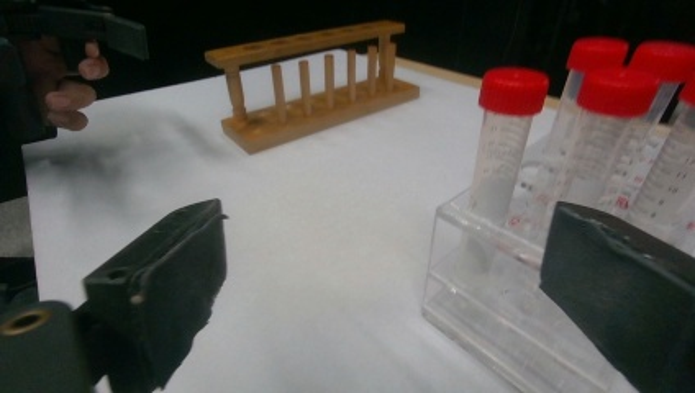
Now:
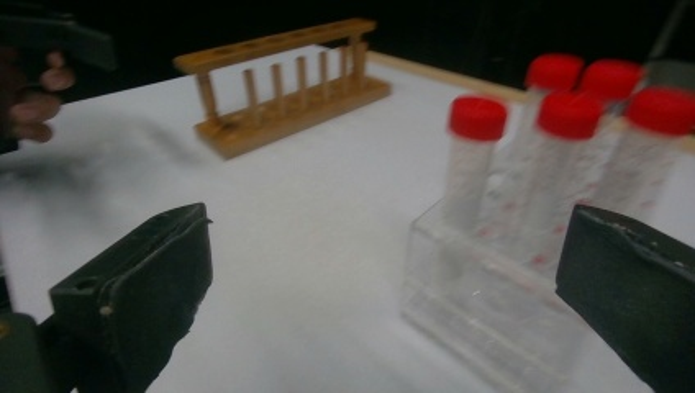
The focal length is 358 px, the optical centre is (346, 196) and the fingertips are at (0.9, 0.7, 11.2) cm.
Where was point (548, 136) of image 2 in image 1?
[592, 116]
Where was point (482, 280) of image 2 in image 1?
[512, 277]
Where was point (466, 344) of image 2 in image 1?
[492, 347]
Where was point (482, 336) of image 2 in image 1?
[511, 338]
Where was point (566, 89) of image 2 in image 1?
[613, 66]
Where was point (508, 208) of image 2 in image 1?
[544, 200]
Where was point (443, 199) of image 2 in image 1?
[472, 186]
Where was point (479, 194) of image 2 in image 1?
[512, 180]
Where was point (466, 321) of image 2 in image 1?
[493, 319]
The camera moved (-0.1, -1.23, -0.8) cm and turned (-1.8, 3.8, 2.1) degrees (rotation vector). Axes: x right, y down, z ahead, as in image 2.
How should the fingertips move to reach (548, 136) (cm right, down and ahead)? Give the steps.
Same point in image 1: (592, 116)
Lens distortion: small
Without the rotation = (592, 116) rotated by (1.8, -3.8, -2.1) degrees = (557, 99)
Shift in y = 99 - 136 = -37 px
Pixels from centre = 99 - 196 = -97 px
Depth = (focal length * move down - pixels from centre * move ahead) / shift = (358 * (-1.23) - (-97) * (-0.8)) / (-37) = (-440.34 - 77.6) / (-37) = -517.94 / (-37) = 14.0 cm
Right of the camera = (x - centre x) * depth / focal length = (548 - 346) * 14.0 / 358 = 7.9 cm
Down from the camera = (y - centre y) * depth / focal length = (136 - 196) * 14.0 / 358 = -2.3 cm
Offset = (right, down, depth) - fingertips = (7.9, -2.3, 14.0) - (0.9, 0.7, 11.2) = (7.0, -3.0, 2.8) cm
Between the fingers? no
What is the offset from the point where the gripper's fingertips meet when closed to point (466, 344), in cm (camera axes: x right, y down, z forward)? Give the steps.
Same point in image 1: (492, 347)
Lens distortion: small
Without the rotation = (492, 347) rotated by (1.8, -3.8, -2.1) degrees = (468, 326)
Shift in y = 326 - 344 = -18 px
Pixels from centre = 326 - 196 = 130 px
Depth = (focal length * move down - pixels from centre * move ahead) / shift = (358 * (-1.23) - 130 * (-0.8)) / (-18) = (-440.34 - (-104)) / (-18) = -336.34 / (-18) = 18.7 cm
Right of the camera = (x - centre x) * depth / focal length = (466 - 346) * 18.7 / 358 = 6.3 cm
Down from the camera = (y - centre y) * depth / focal length = (344 - 196) * 18.7 / 358 = 7.7 cm
Offset = (right, down, depth) - fingertips = (6.3, 7.7, 18.7) - (0.9, 0.7, 11.2) = (5.4, 7.0, 7.5) cm
Between the fingers? no
